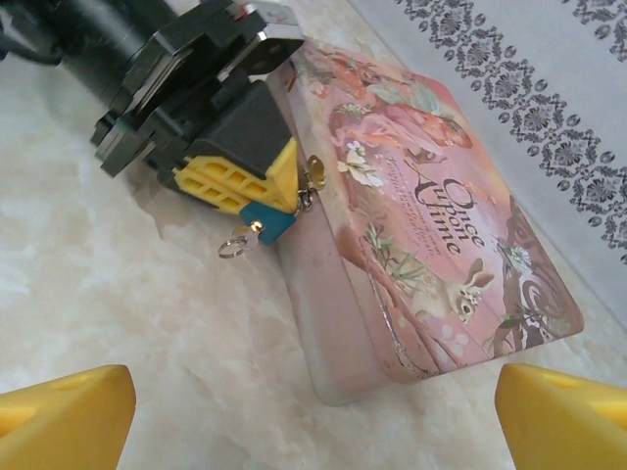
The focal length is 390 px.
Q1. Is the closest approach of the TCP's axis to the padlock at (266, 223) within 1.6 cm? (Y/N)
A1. N

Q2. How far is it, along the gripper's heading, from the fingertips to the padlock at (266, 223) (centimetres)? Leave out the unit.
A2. 13

